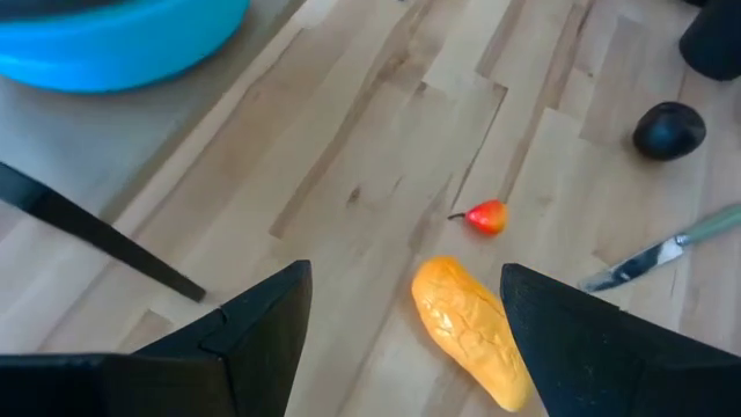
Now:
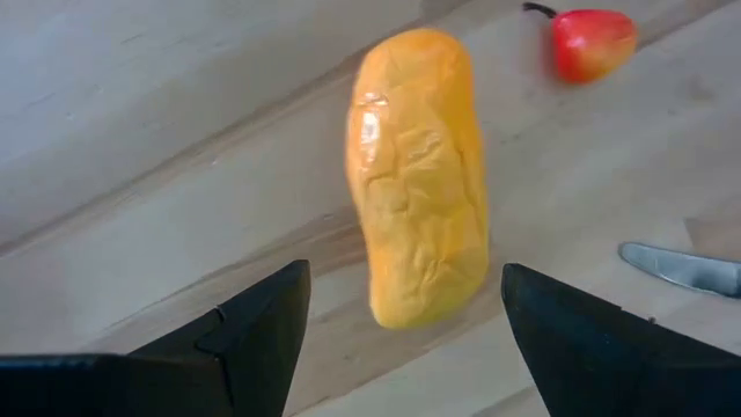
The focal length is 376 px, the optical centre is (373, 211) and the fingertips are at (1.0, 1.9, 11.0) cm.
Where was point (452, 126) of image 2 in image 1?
[473, 291]
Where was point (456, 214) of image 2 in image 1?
[502, 325]
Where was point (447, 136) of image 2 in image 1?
[475, 296]
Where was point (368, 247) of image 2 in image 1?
[477, 371]
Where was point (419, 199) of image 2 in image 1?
[484, 330]
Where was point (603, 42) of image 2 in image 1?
[494, 214]
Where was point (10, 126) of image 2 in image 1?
out of view
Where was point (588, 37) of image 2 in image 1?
[487, 216]
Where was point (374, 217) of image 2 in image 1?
[473, 352]
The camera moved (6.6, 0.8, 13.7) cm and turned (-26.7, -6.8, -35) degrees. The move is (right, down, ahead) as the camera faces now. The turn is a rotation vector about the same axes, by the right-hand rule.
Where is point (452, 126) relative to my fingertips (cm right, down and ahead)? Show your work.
Same point in image 1: (473, 291)
Lens distortion: small
Without the rotation = (473, 291) rotated by (26.7, 6.8, 35) degrees = (504, 181)
Shift in y = 181 − 126 = 55 px
Pixels from centre = 181 − 211 = -30 px
Depth = (focal length × move down − pixels from centre × move ahead) / shift = (376 × 0.8 − (-30) × 13.7) / 55 = (300.8 − (-411)) / 55 = 711.8 / 55 = 12.9 cm
Right of the camera = (x − centre x) × depth / focal length = (452 − 373) × 12.9 / 376 = 2.7 cm
Down from the camera = (y − centre y) × depth / focal length = (126 − 211) × 12.9 / 376 = -2.9 cm
Offset = (right, down, depth) − fingertips = (2.7, -2.9, 12.9) − (1.0, 1.9, 11.0) = (1.7, -4.8, 1.9) cm
Between the fingers? no
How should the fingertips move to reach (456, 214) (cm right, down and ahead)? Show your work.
Same point in image 1: (502, 325)
Lens distortion: small
Without the rotation = (502, 325) rotated by (26.7, 6.8, 35) degrees = (505, 222)
Shift in x = 505 − 456 = 49 px
Pixels from centre = 505 − 373 = 132 px
Depth = (focal length × move right − pixels from centre × move ahead) / shift = (376 × 6.6 − 132 × 13.7) / 49 = (2481.6 − 1808.4) / 49 = 673.2 / 49 = 13.7 cm
Right of the camera = (x − centre x) × depth / focal length = (456 − 373) × 13.7 / 376 = 3.0 cm
Down from the camera = (y − centre y) × depth / focal length = (214 − 211) × 13.7 / 376 = 0.1 cm
Offset = (right, down, depth) − fingertips = (3.0, 0.1, 13.7) − (1.0, 1.9, 11.0) = (2.0, -1.8, 2.7) cm
Between the fingers? no
